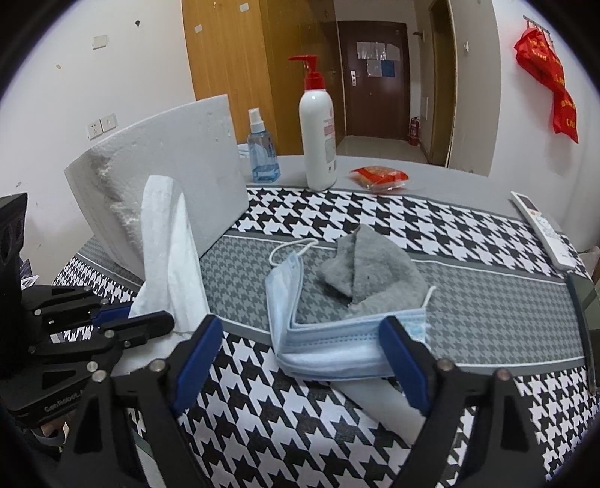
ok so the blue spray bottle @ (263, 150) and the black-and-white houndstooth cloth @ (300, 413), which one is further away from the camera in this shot The blue spray bottle.
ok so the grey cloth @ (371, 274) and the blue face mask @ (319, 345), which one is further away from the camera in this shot The grey cloth.
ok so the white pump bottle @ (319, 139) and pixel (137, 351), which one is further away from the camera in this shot The white pump bottle @ (319, 139).
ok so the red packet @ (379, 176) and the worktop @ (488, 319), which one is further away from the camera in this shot The red packet.
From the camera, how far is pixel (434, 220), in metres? 0.247 metres.
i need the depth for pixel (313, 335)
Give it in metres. 0.114 metres.
